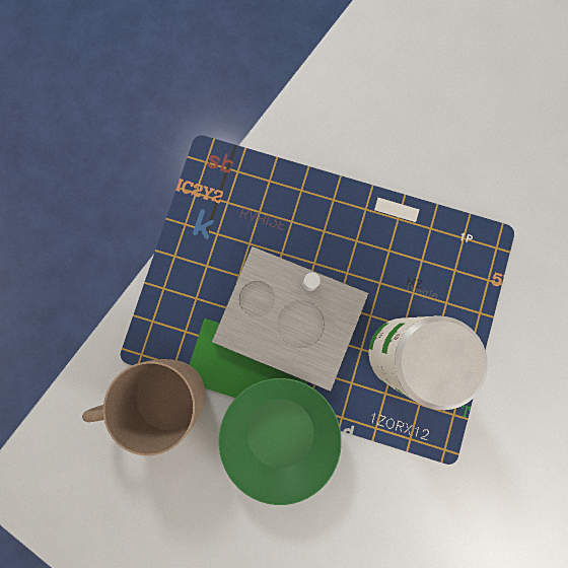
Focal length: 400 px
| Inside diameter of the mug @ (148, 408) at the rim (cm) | 8 |
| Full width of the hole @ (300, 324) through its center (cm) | 5 |
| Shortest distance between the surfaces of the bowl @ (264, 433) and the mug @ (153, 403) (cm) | 2 |
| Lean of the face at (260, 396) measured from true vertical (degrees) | 42 |
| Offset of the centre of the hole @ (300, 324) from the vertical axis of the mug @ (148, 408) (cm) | 15 |
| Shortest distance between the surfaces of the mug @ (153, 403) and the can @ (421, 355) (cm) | 17 |
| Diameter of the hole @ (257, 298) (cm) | 4 |
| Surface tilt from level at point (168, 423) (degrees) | 0 |
